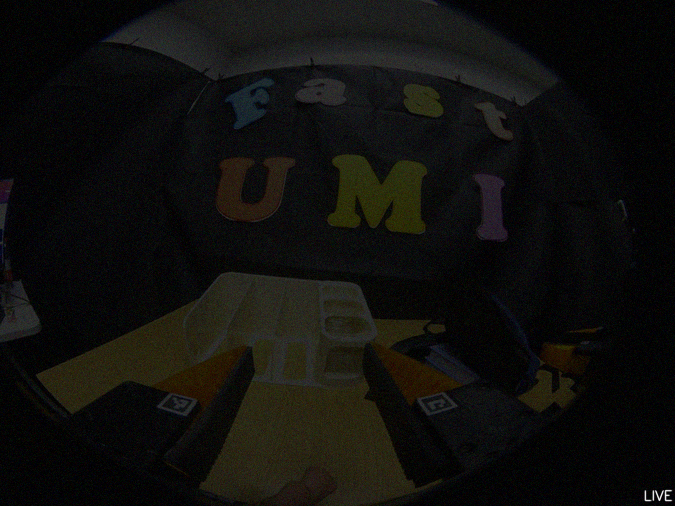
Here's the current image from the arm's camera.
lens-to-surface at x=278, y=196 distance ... 724 mm
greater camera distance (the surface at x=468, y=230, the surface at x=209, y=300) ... the surface at x=468, y=230
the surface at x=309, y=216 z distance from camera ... 727 mm
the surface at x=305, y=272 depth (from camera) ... 725 mm
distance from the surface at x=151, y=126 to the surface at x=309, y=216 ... 827 mm
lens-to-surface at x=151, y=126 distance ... 520 mm
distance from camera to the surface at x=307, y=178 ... 729 mm
